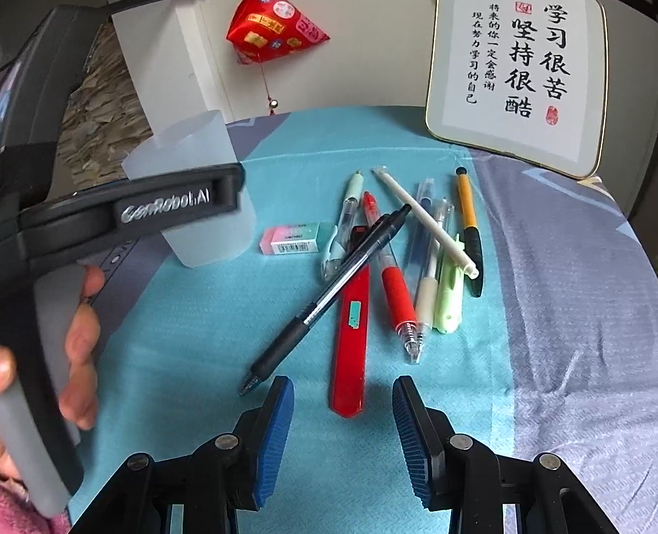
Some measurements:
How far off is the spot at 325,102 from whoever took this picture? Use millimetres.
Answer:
Around 628 mm
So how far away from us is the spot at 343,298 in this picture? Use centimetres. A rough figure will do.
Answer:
Around 16 cm
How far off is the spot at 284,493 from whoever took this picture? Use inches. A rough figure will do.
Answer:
Around 4 in
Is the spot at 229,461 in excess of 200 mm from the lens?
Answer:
No
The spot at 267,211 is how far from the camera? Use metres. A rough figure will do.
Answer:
Around 0.25 m
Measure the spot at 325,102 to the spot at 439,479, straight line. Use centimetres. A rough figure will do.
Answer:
Around 71 cm
